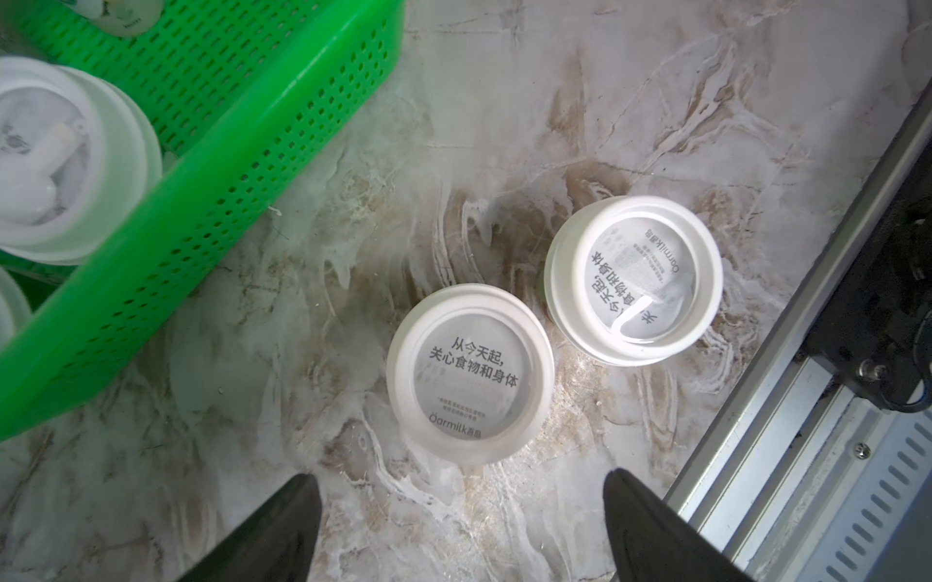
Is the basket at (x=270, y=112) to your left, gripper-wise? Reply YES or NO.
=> YES.
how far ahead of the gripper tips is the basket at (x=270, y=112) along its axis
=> 2.3 inches.
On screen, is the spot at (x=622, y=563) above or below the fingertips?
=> Below.
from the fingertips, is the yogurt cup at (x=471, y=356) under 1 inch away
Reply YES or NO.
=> NO.
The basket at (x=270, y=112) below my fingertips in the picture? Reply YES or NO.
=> NO.
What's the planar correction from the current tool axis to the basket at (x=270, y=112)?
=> 2.5 inches to the left; 3.6 inches up.
